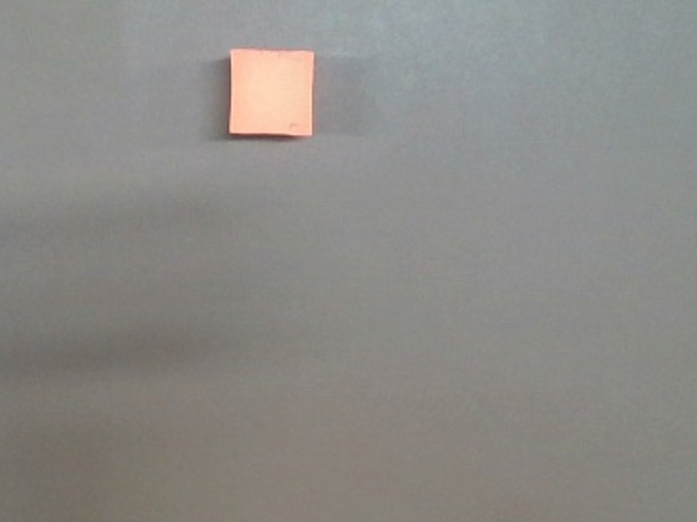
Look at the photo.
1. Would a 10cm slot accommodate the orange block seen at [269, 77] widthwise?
yes
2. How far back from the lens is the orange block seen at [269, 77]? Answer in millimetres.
538
